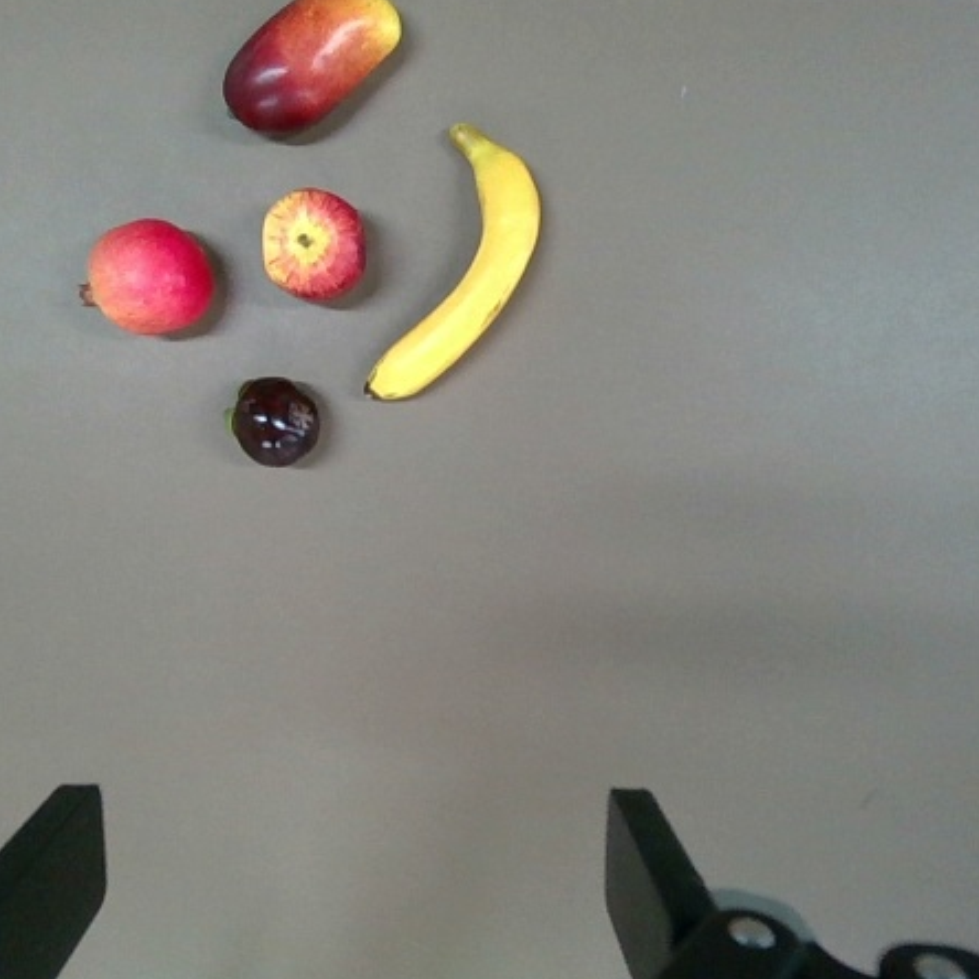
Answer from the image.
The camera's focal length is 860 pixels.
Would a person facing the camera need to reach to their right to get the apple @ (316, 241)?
yes
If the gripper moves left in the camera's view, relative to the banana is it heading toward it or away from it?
away from it
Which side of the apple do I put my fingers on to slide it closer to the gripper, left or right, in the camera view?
left
